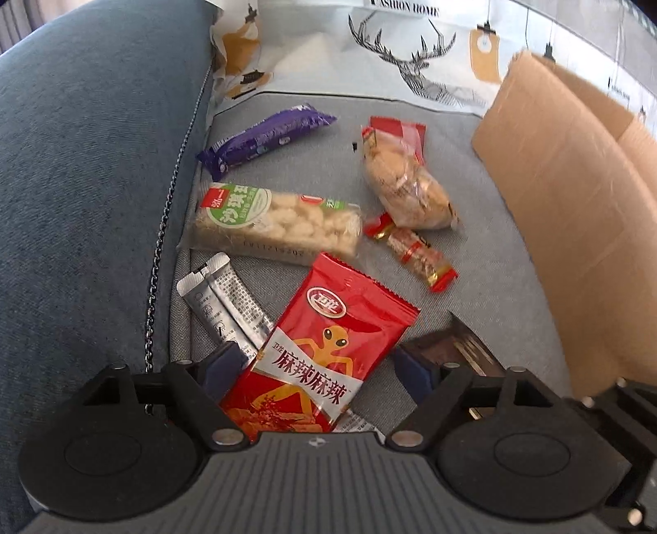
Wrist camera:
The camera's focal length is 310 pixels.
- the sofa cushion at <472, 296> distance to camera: 7.9 inches
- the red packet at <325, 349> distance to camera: 5.9 inches
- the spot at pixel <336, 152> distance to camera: 9.9 inches
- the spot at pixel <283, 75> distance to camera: 11.8 inches
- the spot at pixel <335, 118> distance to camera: 9.5 inches
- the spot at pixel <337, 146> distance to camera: 10.0 inches
